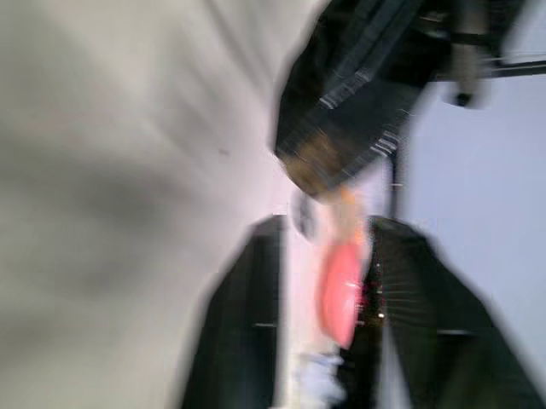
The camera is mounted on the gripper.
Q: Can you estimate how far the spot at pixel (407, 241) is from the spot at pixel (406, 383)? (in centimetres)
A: 3.1 centimetres
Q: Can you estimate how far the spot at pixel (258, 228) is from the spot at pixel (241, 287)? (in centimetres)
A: 2.4 centimetres
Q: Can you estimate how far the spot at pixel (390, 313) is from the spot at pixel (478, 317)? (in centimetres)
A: 1.8 centimetres
